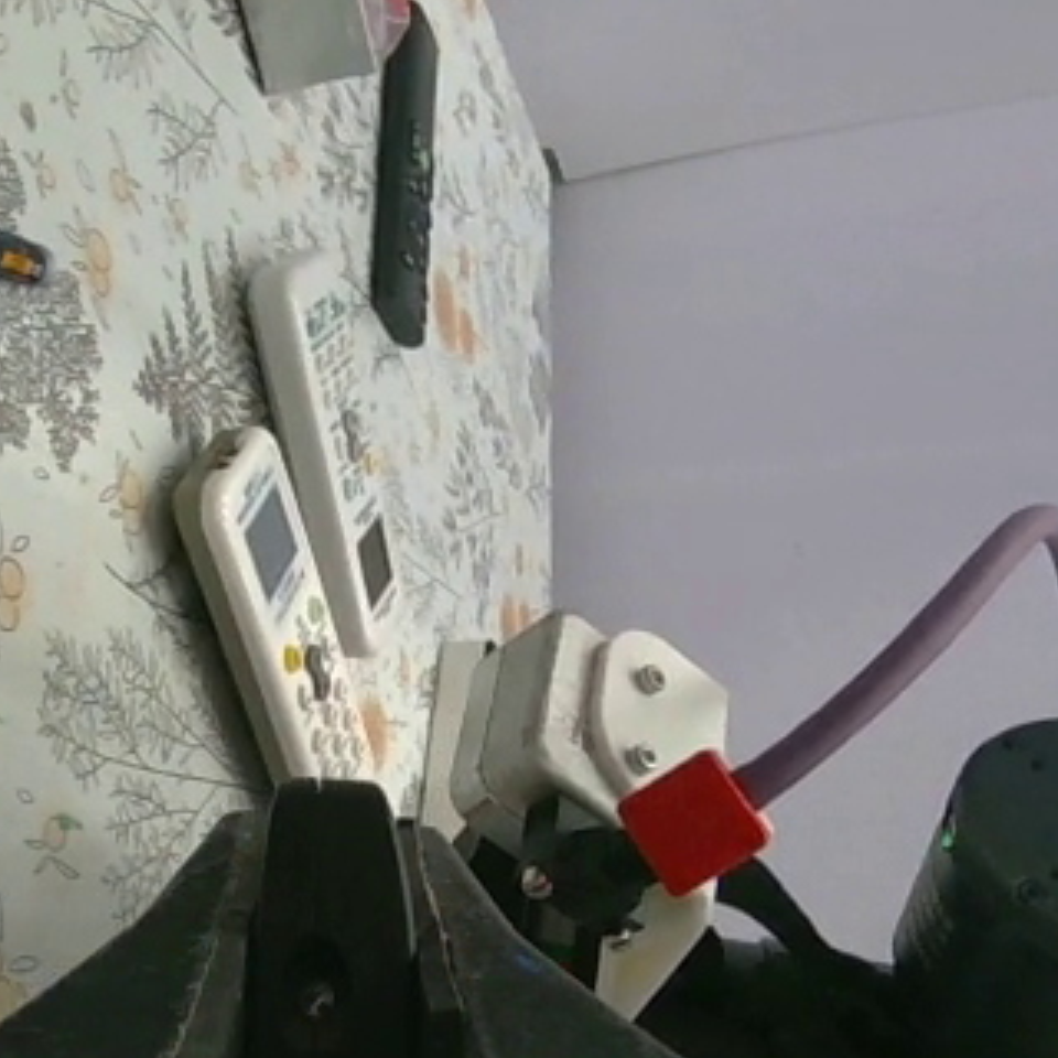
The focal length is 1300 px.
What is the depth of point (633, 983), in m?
0.250
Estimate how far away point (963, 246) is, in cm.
84.5
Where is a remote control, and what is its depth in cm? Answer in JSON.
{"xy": [302, 302], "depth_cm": 39.6}
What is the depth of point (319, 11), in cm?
40.7
